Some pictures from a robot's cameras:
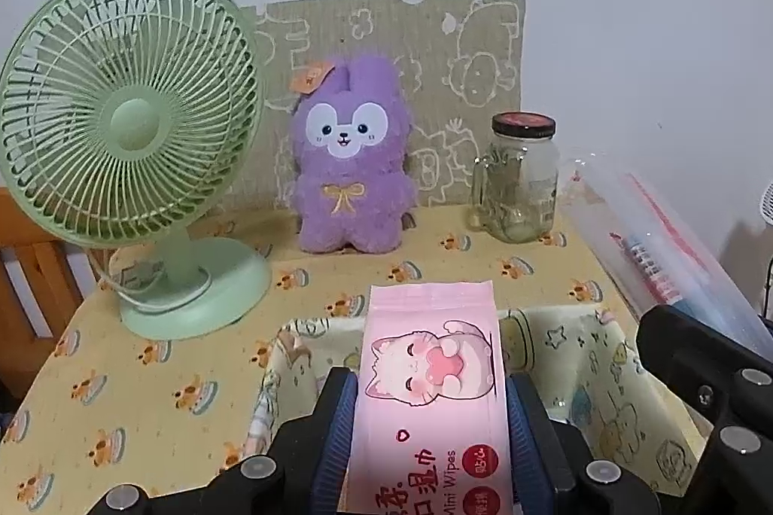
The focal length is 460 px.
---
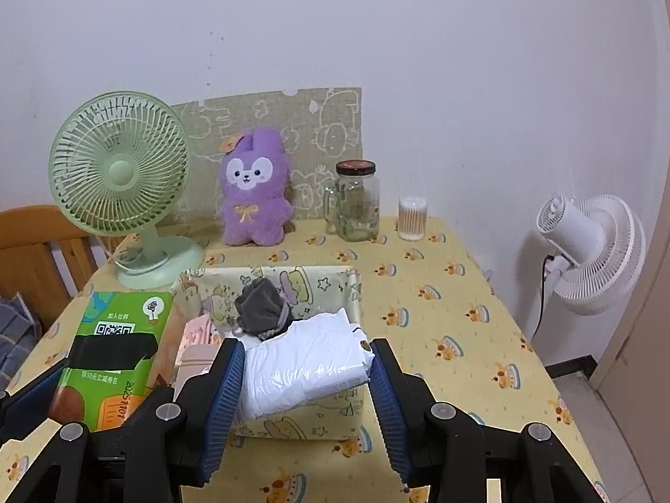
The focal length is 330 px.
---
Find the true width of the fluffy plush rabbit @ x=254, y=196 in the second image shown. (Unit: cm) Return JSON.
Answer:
{"value_cm": 13}
